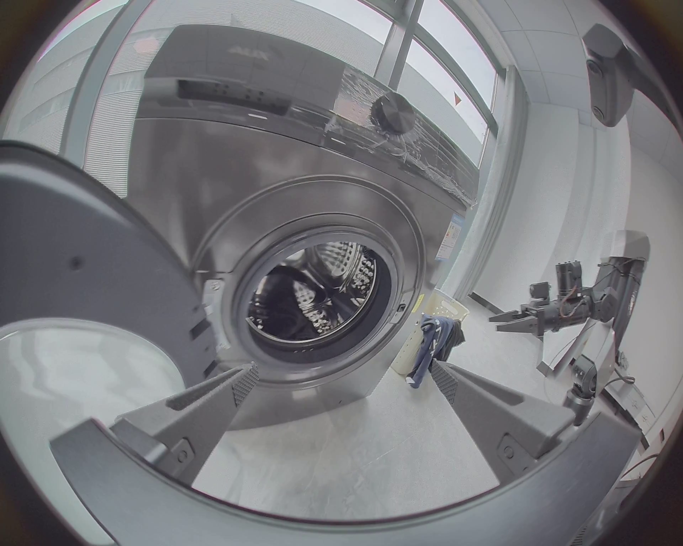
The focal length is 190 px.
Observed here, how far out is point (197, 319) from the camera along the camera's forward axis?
166 mm

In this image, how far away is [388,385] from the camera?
28.76 inches

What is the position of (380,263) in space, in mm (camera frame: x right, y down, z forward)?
(76, -17, 360)

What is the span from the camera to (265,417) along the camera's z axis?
1.356 feet

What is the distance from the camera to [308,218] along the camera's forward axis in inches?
9.23

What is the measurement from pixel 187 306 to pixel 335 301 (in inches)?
20.75

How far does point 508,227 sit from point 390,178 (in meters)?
2.486

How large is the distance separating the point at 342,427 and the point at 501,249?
249.1 cm

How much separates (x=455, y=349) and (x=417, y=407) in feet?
2.100

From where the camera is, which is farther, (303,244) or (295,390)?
(295,390)

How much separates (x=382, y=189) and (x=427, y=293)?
12.11 inches

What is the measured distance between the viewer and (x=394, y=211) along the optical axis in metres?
0.284

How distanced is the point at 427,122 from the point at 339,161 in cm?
17.5

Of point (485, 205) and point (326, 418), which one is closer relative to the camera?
point (326, 418)

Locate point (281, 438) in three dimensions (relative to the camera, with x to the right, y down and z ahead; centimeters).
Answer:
(-18.5, 51.2, 43.4)

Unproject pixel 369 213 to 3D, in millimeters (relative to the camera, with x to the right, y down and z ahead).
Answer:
(43, -90, 270)

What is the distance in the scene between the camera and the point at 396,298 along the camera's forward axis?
1.341 ft

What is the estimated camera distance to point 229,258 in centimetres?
21.1

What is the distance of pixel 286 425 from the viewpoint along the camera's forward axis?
0.475m

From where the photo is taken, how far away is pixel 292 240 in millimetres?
233

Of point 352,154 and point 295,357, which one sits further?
point 295,357

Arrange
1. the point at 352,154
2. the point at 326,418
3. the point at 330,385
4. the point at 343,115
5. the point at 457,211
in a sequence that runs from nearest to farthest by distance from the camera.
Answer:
the point at 343,115, the point at 352,154, the point at 457,211, the point at 330,385, the point at 326,418

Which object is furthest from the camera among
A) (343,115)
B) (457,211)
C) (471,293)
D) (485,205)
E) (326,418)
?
(471,293)
